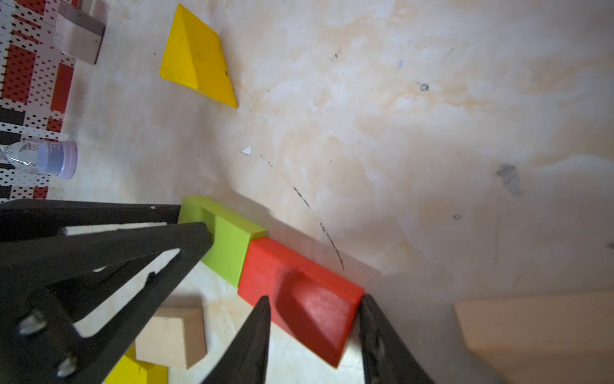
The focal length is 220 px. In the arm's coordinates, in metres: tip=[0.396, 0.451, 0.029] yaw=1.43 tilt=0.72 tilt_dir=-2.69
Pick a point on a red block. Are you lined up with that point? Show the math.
Red block: at (299, 282)
Going straight down, the gripper lands at: (309, 312)
Offset right in the picture ≈ -0.005 m
Offset up in the picture ≈ 0.011 m
Picture right, in the arm's axes = (cos(yaw), sin(yaw)) = (cos(1.43), sin(1.43)) = (0.140, 0.990)
Picture up, in the arm's axes = (-sin(yaw), cos(yaw)) = (-0.990, 0.140)
Move = offset right * picture right + offset up * picture up = -0.005 * (0.140, 0.990) + 0.011 * (-0.990, 0.140) = (-0.012, -0.003) m
New position = tip + move = (0.396, 0.451) + (-0.012, -0.003) = (0.384, 0.448) m
Distance to move = sqrt((-0.012)^2 + (-0.003)^2) = 0.012 m
Lined up (within 0.02 m)? 0.012 < 0.02, so yes
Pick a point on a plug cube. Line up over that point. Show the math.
Plug cube: at (80, 36)
Going straight down, the gripper lands at: (309, 312)
Offset right in the picture ≈ -0.265 m
Offset up in the picture ≈ 0.212 m
Picture right, in the arm's axes = (cos(yaw), sin(yaw)) = (cos(1.43), sin(1.43)) = (0.140, 0.990)
Picture up, in the arm's axes = (-sin(yaw), cos(yaw)) = (-0.990, 0.140)
Move = offset right * picture right + offset up * picture up = -0.265 * (0.140, 0.990) + 0.212 * (-0.990, 0.140) = (-0.247, -0.233) m
New position = tip + move = (0.396, 0.451) + (-0.247, -0.233) = (0.149, 0.218) m
Distance to move = sqrt((-0.247)^2 + (-0.233)^2) = 0.340 m
Already lined up (within 0.02 m)? 0.340 >= 0.02, so no
